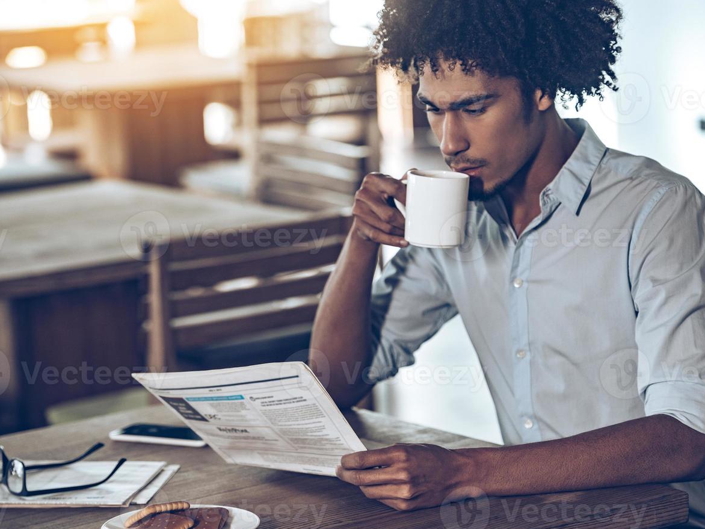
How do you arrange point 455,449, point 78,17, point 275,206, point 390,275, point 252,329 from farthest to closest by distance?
point 78,17, point 275,206, point 252,329, point 390,275, point 455,449

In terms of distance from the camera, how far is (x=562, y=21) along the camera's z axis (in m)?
1.45

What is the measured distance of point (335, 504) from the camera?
1.13 m

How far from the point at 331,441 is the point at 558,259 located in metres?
0.45

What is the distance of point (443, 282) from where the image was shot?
1615mm

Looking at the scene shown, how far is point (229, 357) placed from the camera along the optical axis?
251cm

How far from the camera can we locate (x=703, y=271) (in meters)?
1.24

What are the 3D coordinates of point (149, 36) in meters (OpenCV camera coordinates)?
(-1.47, -1.65, 7.42)

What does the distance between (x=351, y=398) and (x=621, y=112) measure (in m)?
4.39

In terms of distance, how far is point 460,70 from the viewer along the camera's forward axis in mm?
1400

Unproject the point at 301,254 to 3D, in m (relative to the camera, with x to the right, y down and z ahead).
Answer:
(-0.11, -0.02, 2.27)

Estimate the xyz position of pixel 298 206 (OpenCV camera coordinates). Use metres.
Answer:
(-0.19, -0.20, 3.59)

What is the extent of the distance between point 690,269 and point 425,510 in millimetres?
444

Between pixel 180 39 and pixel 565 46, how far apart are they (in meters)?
6.33

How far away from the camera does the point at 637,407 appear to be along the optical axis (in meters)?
1.39

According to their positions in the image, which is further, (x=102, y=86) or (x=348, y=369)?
(x=102, y=86)

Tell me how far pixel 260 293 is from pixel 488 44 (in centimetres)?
102

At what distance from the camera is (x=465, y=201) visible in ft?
4.46

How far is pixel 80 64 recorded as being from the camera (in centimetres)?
485

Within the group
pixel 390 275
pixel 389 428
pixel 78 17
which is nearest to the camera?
pixel 389 428

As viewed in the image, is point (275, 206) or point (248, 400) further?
point (275, 206)

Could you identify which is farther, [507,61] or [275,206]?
[275,206]

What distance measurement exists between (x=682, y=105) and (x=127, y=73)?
3.10 meters
